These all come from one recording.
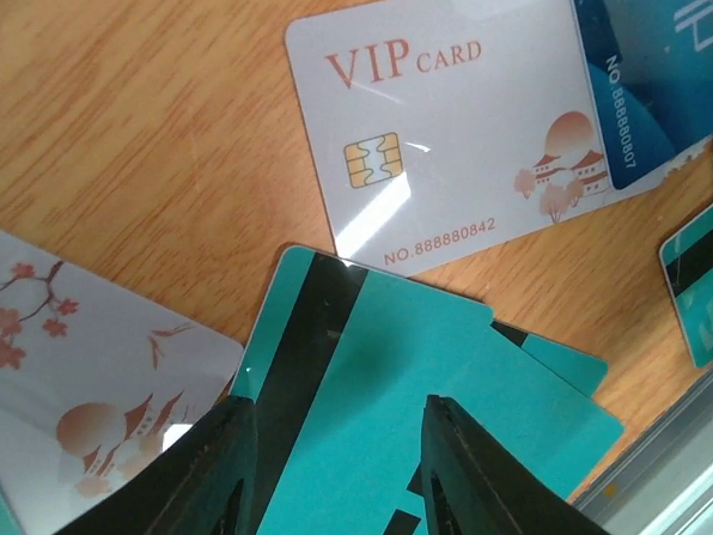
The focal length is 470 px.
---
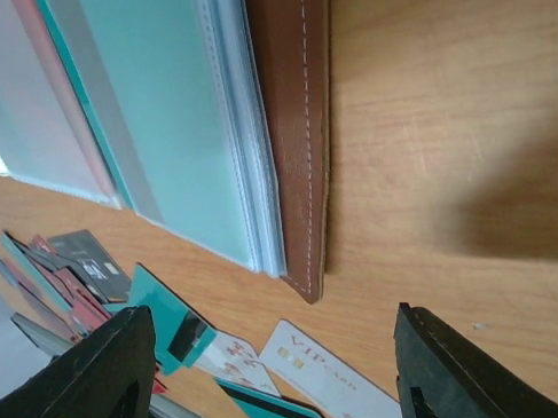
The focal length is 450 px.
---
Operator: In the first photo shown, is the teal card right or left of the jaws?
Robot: right
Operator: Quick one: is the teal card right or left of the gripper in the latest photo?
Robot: left
